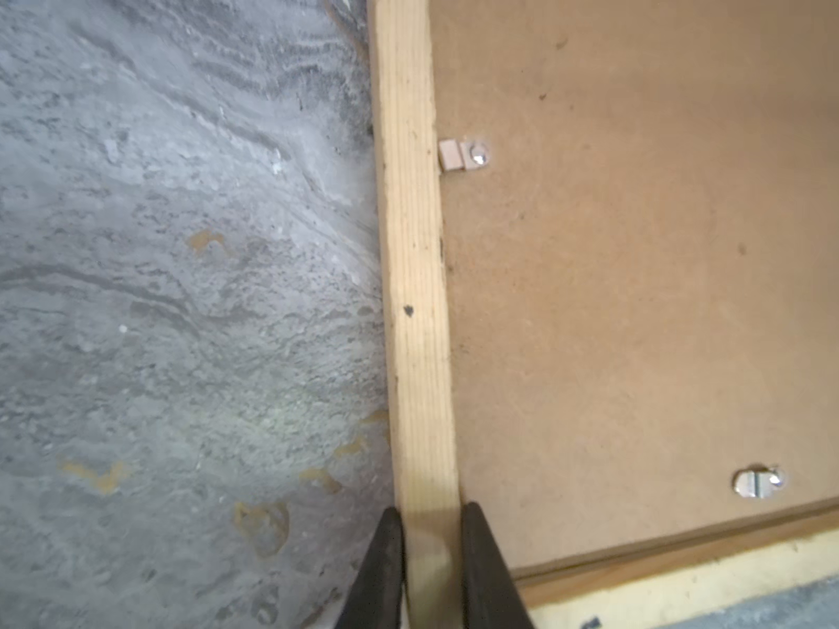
Expressed in the hand's own frame, the displacement to the brown board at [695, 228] is 8.8 centimeters right, 6.2 centimeters up and 5.5 centimeters forward.
